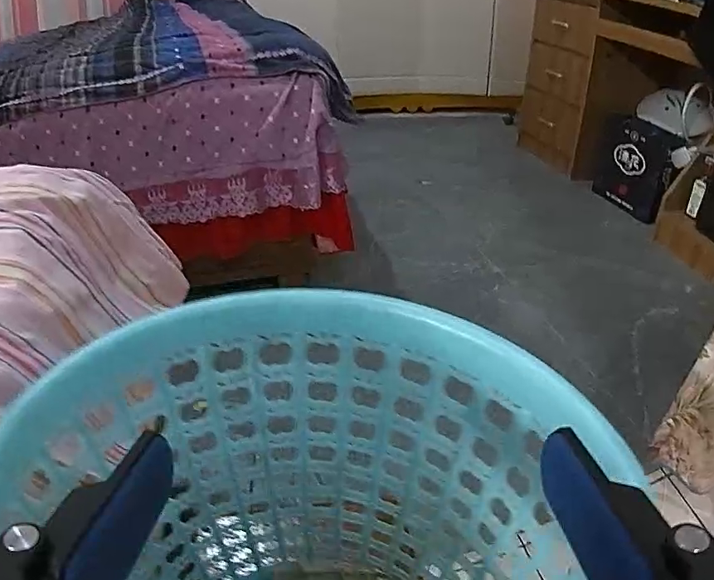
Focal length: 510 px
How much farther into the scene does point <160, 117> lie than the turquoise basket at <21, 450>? Around 63.1 centimetres, I think.
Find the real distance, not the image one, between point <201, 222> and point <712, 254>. I get 133.8 centimetres.
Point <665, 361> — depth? About 95.3 centimetres.
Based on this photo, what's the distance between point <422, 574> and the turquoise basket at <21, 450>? That's roughly 24.5 centimetres.
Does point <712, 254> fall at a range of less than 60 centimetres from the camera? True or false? False.
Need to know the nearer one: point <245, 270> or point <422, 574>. Point <422, 574> is closer to the camera.
